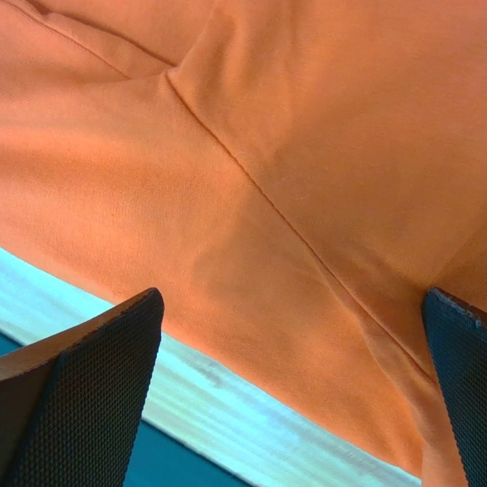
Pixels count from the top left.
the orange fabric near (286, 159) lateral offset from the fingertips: left 3 mm
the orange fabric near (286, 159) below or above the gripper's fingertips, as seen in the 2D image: above
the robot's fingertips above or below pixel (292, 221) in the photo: below
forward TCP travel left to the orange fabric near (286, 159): 30 mm
